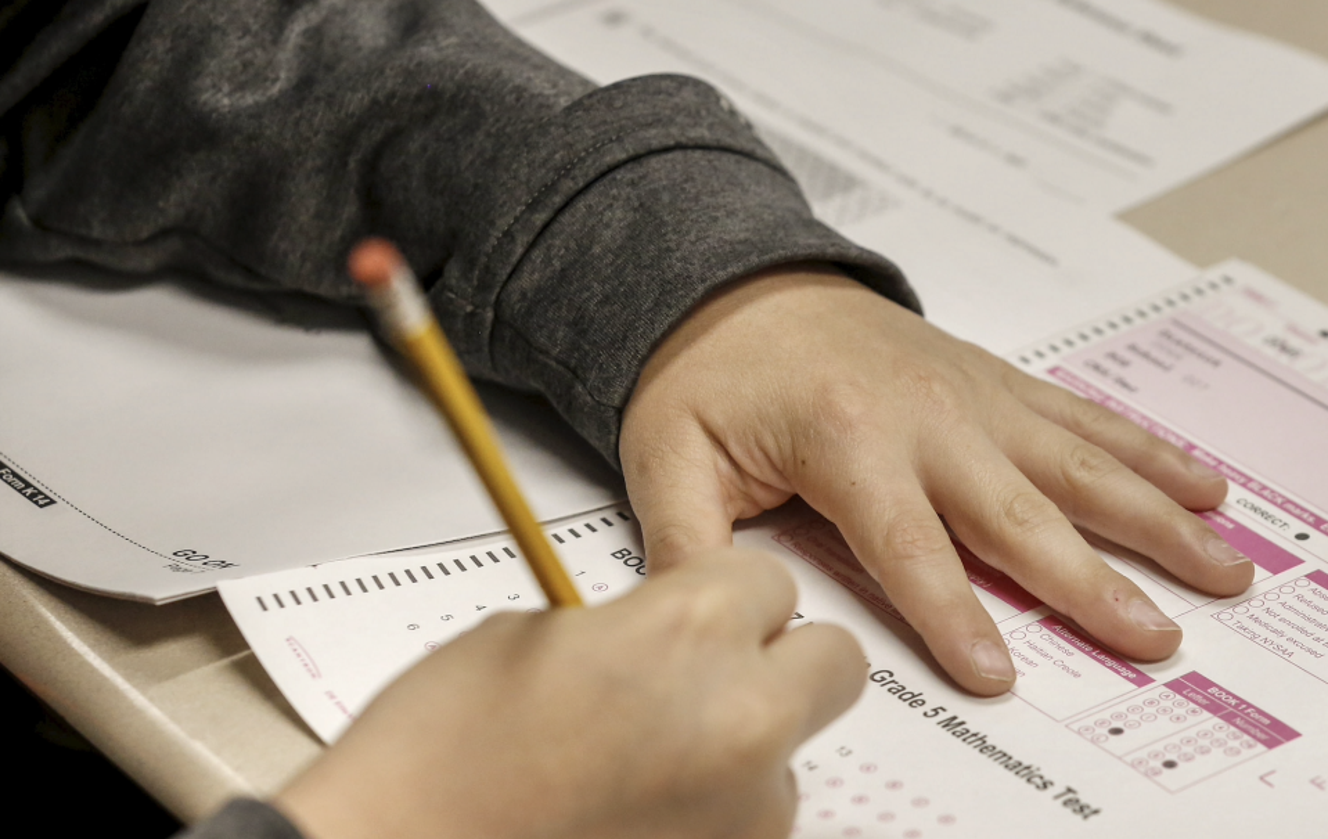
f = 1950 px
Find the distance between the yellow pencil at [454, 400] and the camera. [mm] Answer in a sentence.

The z-distance from the camera to the yellow pencil at [454, 400] is 490 millimetres.

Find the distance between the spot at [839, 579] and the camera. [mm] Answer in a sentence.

The z-distance from the camera to the spot at [839, 579] is 685 millimetres.

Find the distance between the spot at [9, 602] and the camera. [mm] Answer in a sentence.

The z-distance from the camera to the spot at [9, 602] is 660 millimetres.

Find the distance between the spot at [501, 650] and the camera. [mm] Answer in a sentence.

The z-distance from the camera to the spot at [501, 650] is 542 millimetres.

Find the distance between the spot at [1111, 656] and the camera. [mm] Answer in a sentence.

The z-distance from the camera to the spot at [1111, 656] is 656 millimetres.

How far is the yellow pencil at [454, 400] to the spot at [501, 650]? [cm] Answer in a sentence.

From the yellow pencil at [454, 400] to the spot at [501, 650] it is 8.6 centimetres.

